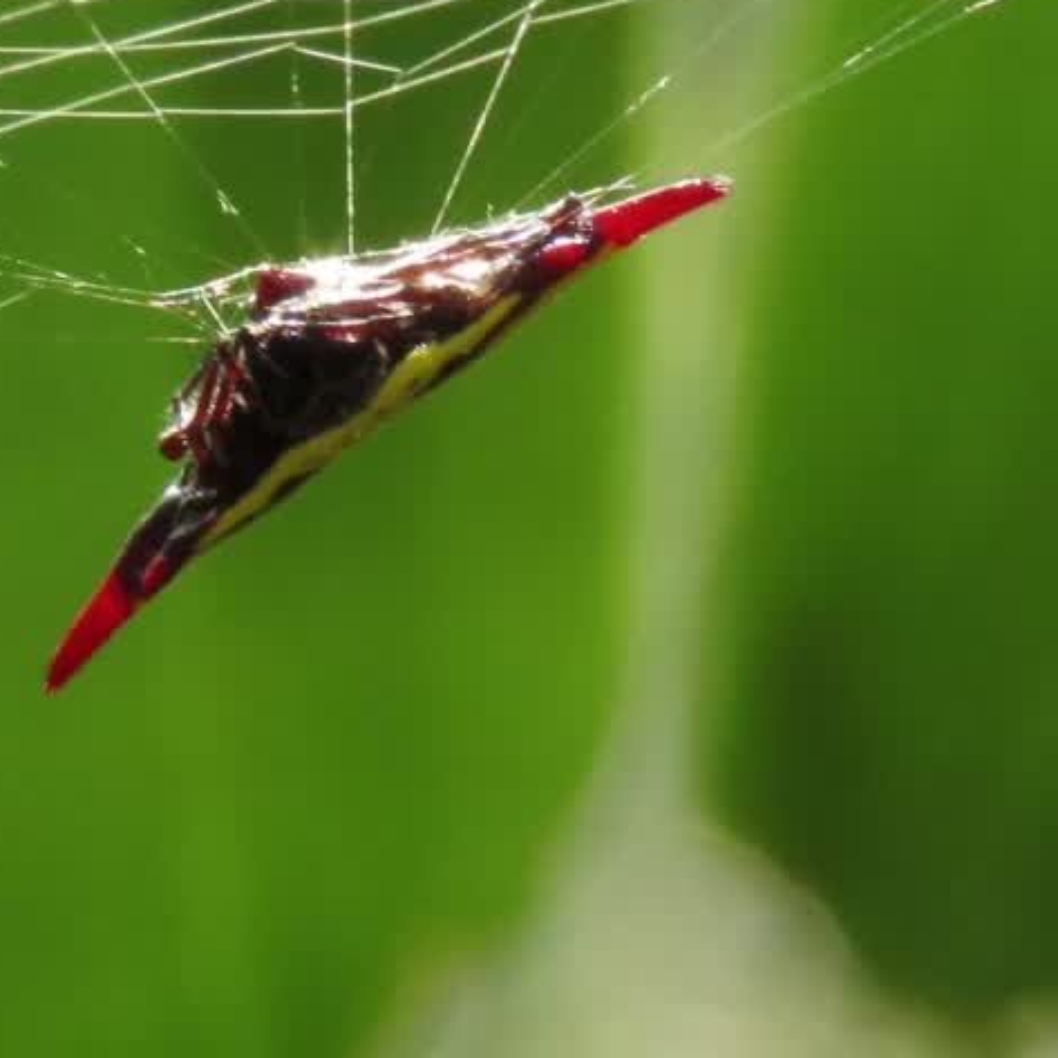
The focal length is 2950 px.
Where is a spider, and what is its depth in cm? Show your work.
Pixel: (345, 374)
Edge pixels: (48, 660), (719, 180)
Apparent size = √((719 - 48)² + (660 - 180)²) = 825 px
Actual size ≈ 1.3 cm
Distance = focal length × actual size / apparent size = 2950 × 1.3 / 825 = 4.6 cm
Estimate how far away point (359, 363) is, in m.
0.05
